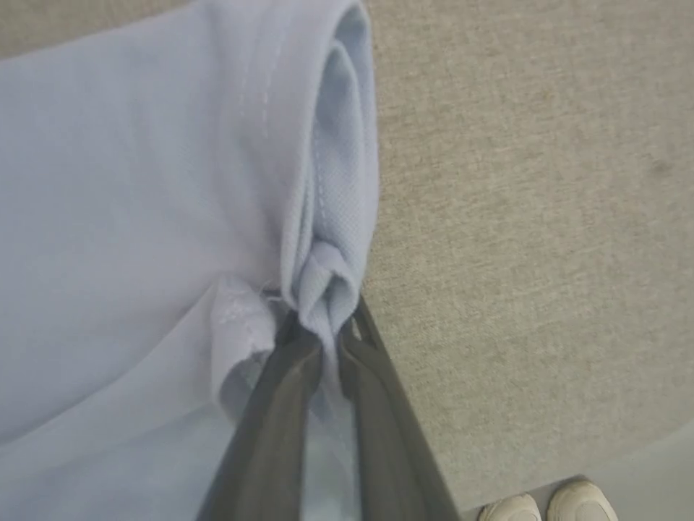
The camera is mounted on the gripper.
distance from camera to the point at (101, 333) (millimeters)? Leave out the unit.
110
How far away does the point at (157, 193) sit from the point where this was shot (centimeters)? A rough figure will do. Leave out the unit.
11
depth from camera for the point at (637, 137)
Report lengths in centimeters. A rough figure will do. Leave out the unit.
14
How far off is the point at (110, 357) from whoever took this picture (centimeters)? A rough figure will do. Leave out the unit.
11
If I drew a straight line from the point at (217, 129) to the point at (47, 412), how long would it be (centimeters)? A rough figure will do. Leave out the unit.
11
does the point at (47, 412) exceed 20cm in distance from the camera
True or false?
false
